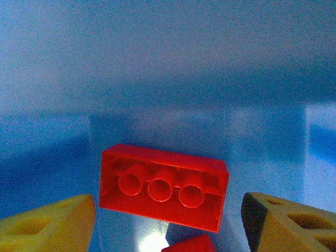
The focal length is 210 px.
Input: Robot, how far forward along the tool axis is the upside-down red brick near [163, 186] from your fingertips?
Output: 0.017 m
